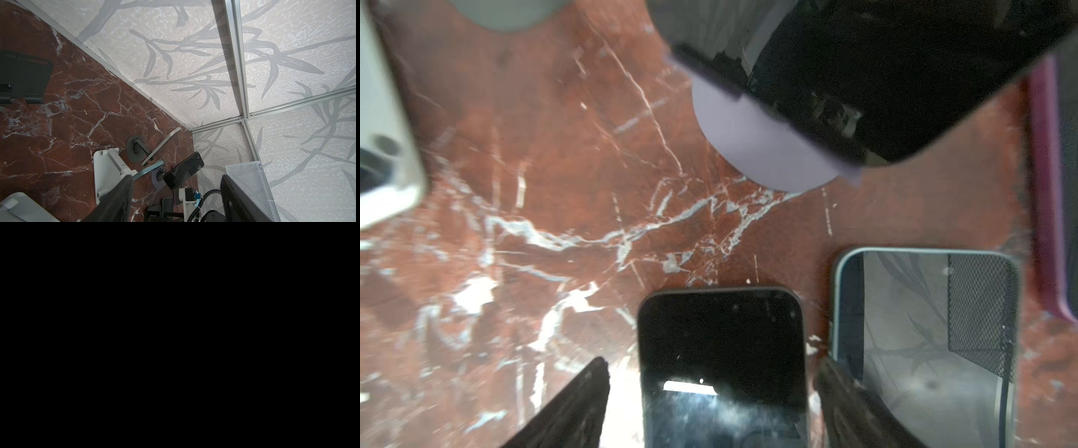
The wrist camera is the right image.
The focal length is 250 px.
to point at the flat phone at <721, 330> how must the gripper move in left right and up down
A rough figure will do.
Along its own axes, the gripper should go toward the flat phone at <721, 330> by 4mm to the right and 3mm up.
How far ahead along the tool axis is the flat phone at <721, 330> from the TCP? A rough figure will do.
Depth-wise, along the approach, the flat phone at <721, 330> lies in front of the fingers by 15mm.
